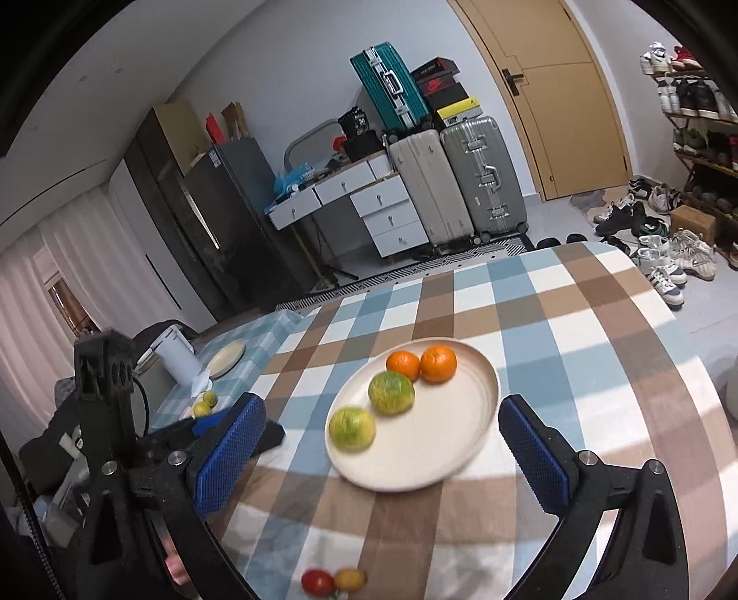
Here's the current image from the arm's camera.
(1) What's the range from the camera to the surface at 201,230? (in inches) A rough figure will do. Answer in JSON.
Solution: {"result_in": 81}
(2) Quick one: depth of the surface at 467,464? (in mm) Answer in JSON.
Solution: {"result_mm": 228}
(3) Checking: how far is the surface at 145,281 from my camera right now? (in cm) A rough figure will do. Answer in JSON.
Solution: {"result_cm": 238}
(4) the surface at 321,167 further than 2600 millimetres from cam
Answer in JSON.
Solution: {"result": false}
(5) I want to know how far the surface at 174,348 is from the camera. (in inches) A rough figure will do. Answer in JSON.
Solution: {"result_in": 36}
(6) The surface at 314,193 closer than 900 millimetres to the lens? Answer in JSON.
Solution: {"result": false}
